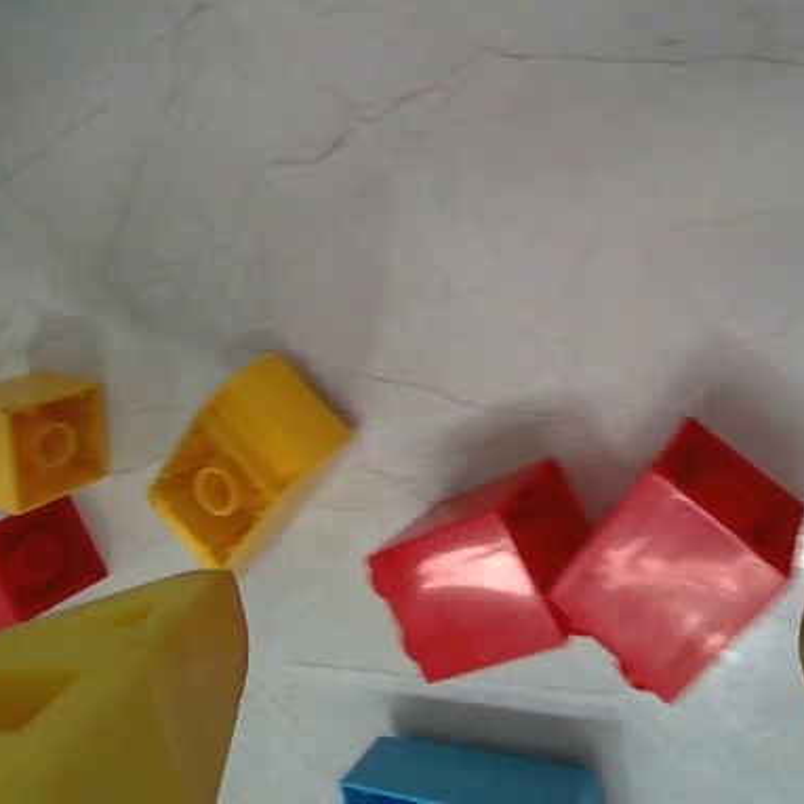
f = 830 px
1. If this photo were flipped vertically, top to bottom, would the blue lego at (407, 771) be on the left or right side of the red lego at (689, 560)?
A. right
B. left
B
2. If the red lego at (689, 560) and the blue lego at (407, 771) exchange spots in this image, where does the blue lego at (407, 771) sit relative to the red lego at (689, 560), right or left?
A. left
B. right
B
